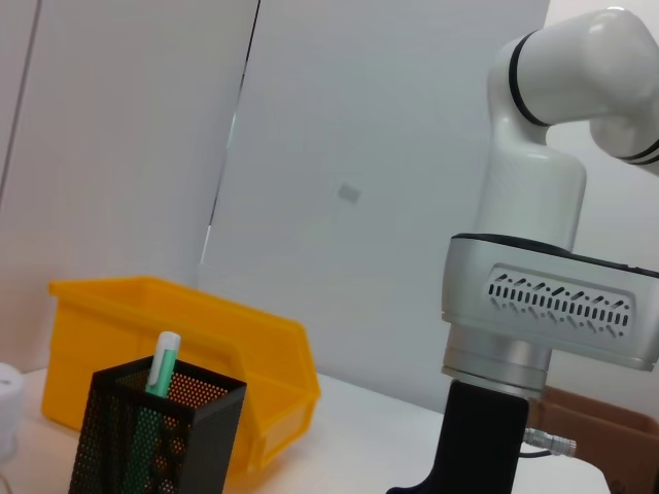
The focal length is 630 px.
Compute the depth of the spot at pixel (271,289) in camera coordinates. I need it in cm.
95.1 cm
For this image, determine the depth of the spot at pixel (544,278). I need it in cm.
35.9 cm
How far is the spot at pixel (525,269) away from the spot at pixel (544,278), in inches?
0.4 in
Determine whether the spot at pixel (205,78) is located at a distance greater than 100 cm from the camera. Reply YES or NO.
NO
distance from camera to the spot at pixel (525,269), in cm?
36.2 cm
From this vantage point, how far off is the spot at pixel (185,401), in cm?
43.1 cm
